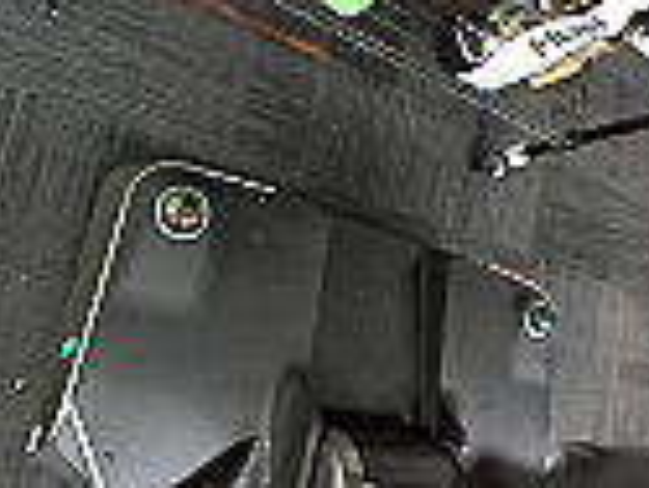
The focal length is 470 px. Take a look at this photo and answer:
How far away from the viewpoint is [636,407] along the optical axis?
1.291 meters

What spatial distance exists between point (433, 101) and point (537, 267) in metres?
0.476

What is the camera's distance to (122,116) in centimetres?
70.3

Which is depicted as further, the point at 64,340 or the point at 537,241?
the point at 537,241

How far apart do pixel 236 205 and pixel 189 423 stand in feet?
0.742

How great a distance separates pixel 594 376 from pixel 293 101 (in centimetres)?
104.1

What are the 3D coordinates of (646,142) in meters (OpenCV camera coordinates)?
(0.944, -0.297, 1.362)

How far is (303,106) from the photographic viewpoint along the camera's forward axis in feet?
2.790

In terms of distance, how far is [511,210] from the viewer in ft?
3.582

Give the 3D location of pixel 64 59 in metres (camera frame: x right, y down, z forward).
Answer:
(-0.371, -0.264, 0.671)

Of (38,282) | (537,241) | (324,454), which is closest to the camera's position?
(324,454)

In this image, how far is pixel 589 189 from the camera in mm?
1231

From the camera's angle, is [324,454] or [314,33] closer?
[324,454]

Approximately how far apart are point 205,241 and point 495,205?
0.787 meters

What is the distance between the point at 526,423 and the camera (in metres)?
0.663

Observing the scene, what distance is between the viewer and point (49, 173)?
2.140ft

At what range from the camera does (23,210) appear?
2.081 ft
